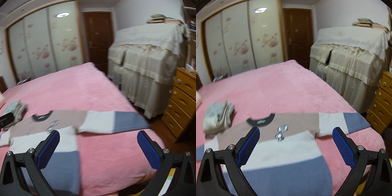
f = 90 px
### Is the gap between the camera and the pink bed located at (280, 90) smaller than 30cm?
no

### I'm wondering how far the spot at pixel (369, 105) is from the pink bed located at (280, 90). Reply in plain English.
A string stretched from the pink bed located at (280, 90) to the spot at pixel (369, 105) would measure 120.1cm.

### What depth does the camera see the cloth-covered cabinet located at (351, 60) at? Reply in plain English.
The distance between the camera and the cloth-covered cabinet located at (351, 60) comes out to 88.1cm.

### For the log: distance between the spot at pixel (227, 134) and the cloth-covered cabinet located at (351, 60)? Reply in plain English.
The distance of the spot at pixel (227, 134) from the cloth-covered cabinet located at (351, 60) is about 132.8cm.

